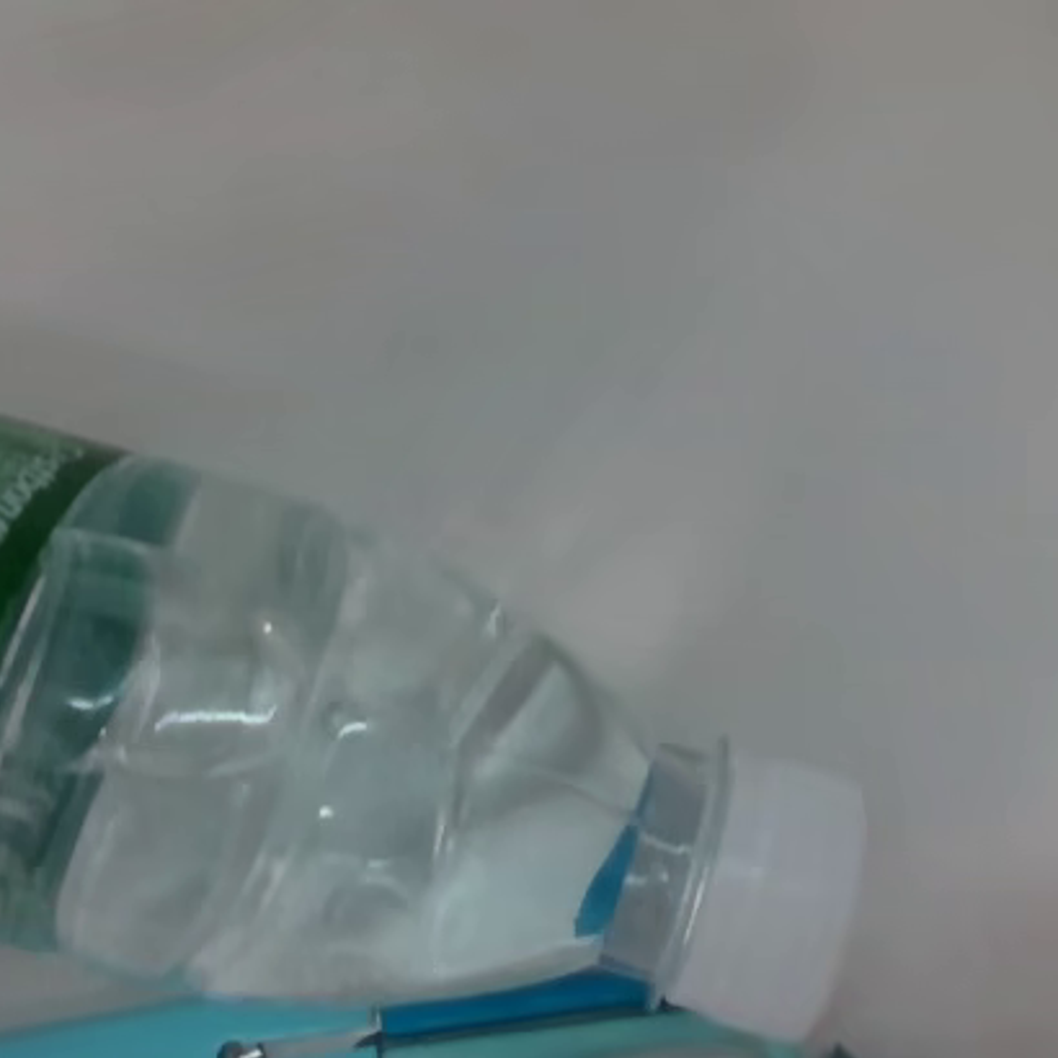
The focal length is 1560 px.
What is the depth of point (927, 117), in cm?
25.4
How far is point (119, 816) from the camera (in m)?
0.168
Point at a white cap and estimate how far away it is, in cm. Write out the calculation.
Pixel: (770, 927)
Edge pixels: (739, 1026), (810, 770)
Apparent span = √((810 - 739)² + (1026 - 770)²) = 266 px
True span ≈ 3.1 cm
Depth = focal length · true span / apparent span = 1560 · 3.1 / 266 = 18.2 cm
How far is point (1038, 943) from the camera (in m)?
0.215
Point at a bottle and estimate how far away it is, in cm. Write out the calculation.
Pixel: (109, 708)
Edge pixels: (182, 981), (312, 506)
Apparent span = √((312 - 182)² + (981 - 506)²) = 492 px
True span ≈ 5.6 cm
Depth = focal length · true span / apparent span = 1560 · 5.6 / 492 = 17.8 cm
